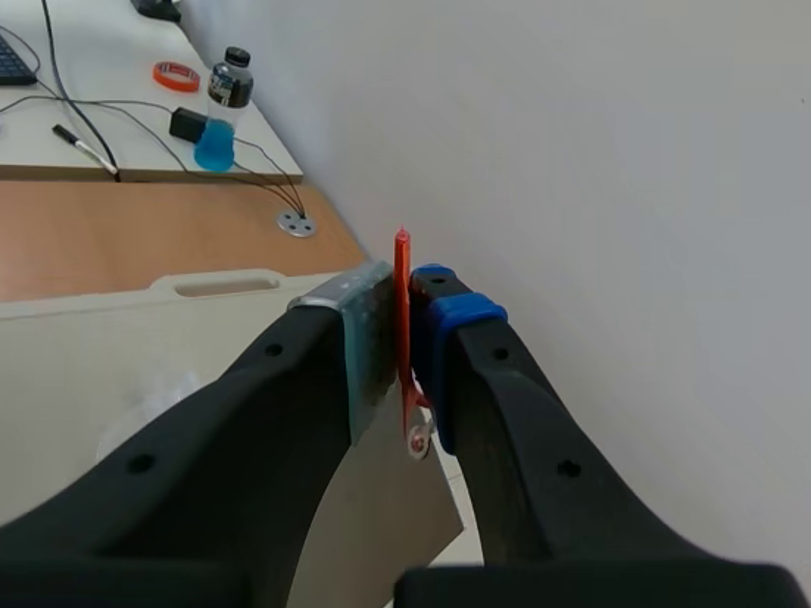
Need to know how long the blue solution seen at column 214, row 155 is before moving on. Give it in centimeters. Just the number.
9.0
What width must the gripper clear to close on the blue solution seen at column 214, row 155? Give it in centimeters. Just the number.
6.4
Tell me the distance from the camera to the keyboard seen at column 12, row 69. Give it in centimeters. Just the number.
98.2
What's the depth to the metal plate seen at column 296, row 225? Give it in centimeters. Just the number.
105.1
